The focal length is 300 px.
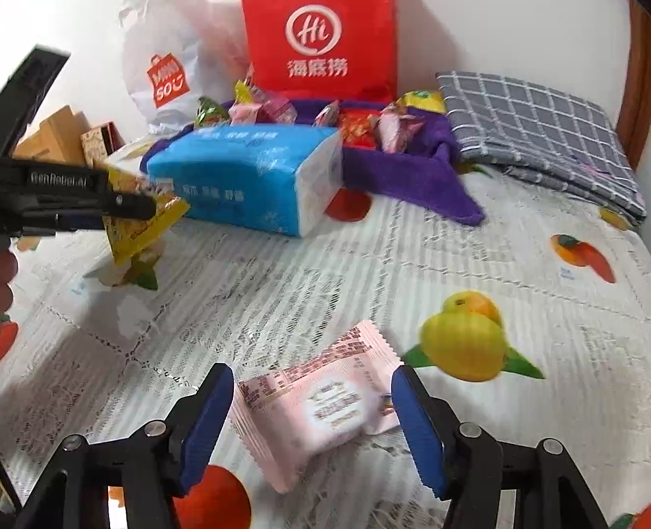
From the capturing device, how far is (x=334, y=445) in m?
0.110

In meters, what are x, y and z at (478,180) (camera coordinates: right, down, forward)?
(0.164, -0.093, 0.287)

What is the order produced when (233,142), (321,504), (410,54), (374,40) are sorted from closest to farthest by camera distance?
(321,504)
(233,142)
(374,40)
(410,54)

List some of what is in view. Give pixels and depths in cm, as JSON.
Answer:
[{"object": "pink snack packet", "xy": [321, 399], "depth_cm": 12.0}]

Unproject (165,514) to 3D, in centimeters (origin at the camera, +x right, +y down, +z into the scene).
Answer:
(-3.2, 4.9, 3.8)

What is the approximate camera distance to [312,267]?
196 mm

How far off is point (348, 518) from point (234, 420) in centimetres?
6.6

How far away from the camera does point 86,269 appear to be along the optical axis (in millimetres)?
204

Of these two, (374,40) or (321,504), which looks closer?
(321,504)

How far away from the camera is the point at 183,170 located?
8.61 inches

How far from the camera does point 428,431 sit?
72 millimetres

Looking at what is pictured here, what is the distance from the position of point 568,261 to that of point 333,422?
230 mm

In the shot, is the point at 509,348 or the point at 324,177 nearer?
the point at 509,348

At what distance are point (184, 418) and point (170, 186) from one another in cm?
21.9

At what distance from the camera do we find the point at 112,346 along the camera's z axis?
0.149 metres

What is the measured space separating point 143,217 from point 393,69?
0.404 metres

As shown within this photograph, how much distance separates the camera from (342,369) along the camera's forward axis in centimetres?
13.1

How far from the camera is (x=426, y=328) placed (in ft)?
0.514
